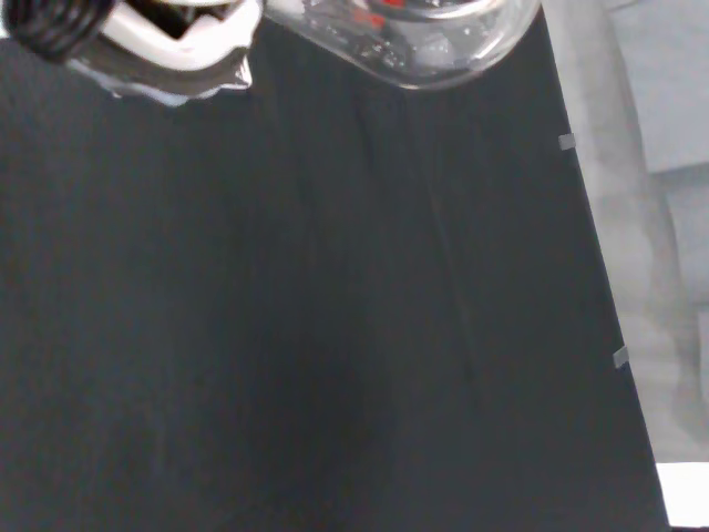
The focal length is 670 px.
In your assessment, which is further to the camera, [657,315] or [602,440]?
[657,315]

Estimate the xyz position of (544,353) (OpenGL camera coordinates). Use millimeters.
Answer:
(187, -86, -680)

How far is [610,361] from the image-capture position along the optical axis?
0.789 metres

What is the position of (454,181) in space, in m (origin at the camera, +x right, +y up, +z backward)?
(0.088, 0.078, -0.614)

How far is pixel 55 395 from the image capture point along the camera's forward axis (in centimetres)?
32.9

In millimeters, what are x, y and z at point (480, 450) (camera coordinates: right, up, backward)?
(103, -155, -573)

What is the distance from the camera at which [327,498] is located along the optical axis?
0.442 meters

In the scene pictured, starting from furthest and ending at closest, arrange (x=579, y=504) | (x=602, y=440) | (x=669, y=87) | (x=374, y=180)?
1. (x=669, y=87)
2. (x=602, y=440)
3. (x=579, y=504)
4. (x=374, y=180)

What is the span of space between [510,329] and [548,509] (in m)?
0.171

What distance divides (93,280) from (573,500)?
0.523 m

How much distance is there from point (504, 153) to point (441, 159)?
0.114m

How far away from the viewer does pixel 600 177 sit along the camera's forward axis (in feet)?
3.345

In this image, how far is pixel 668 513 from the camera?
0.836 m

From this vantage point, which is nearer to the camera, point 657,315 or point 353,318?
point 353,318

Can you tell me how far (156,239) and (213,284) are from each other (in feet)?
0.142

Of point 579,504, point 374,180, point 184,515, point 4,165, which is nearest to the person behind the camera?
point 4,165

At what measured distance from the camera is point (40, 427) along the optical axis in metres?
0.321

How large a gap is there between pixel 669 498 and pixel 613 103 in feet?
1.956

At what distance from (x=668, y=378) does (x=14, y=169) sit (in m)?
0.959

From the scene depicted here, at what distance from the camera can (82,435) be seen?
33.5cm

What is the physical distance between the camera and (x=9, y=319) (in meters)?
0.319

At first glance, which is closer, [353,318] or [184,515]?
[184,515]

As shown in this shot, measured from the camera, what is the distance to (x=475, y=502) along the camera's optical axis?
1.829 feet
